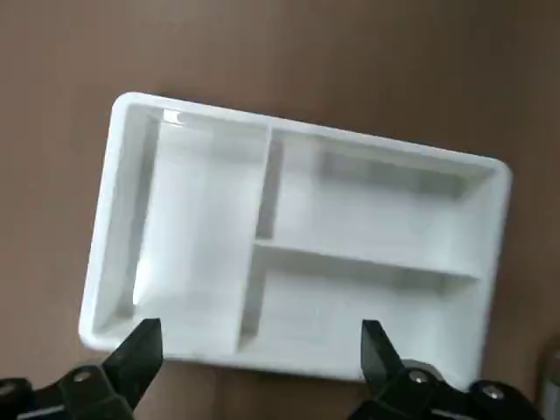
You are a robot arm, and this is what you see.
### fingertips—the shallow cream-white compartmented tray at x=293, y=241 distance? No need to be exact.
around 8 centimeters

